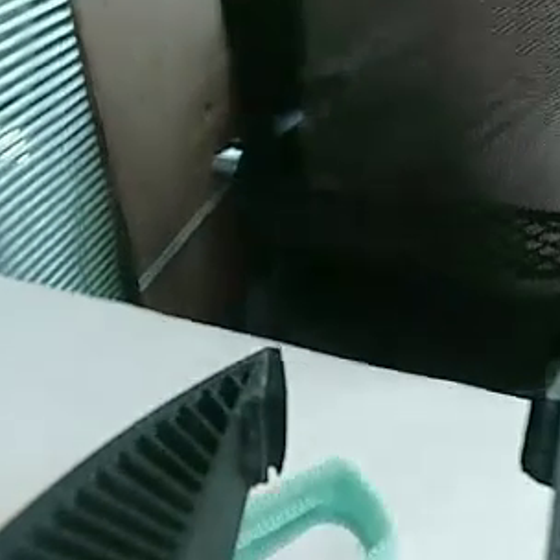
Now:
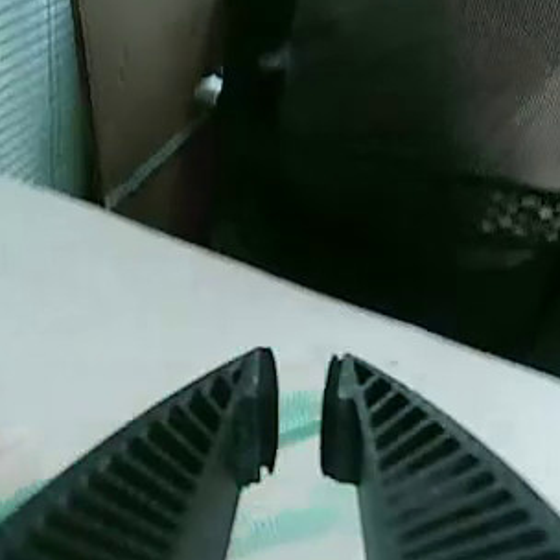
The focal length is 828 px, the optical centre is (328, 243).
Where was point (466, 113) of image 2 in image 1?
[493, 147]
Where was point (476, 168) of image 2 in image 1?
[511, 202]
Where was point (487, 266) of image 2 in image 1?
[537, 300]
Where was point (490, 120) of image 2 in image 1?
[519, 151]
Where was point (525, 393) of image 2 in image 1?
out of view
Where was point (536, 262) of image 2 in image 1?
out of view
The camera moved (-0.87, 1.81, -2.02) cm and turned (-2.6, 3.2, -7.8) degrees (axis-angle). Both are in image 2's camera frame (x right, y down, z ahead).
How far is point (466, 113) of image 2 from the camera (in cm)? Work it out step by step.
Match in image 1: (493, 147)
Lens distortion: small
Without the rotation = (493, 147) rotated by (2.6, -3.2, 7.8) degrees = (460, 130)
Parallax in y = 130 − 113 = 17 px
Pixels from centre = 130 − 243 = -113 px
Depth = (focal length × move down − pixels from centre × move ahead) / parallax = (828 × 1.81 − (-113) × (-2.02)) / 17 = (1498.68 − 228.26) / 17 = 1270.42 / 17 = 74.7 cm
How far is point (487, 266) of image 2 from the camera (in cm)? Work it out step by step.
Match in image 1: (537, 300)
Lens distortion: small
Without the rotation = (537, 300) rotated by (2.6, -3.2, 7.8) degrees = (481, 286)
Parallax in y = 286 − 266 = 20 px
Pixels from centre = 286 − 243 = 43 px
Depth = (focal length × move down − pixels from centre × move ahead) / parallax = (828 × 1.81 − 43 × (-2.02)) / 20 = (1498.68 − (-86.86)) / 20 = 1585.54 / 20 = 79.3 cm
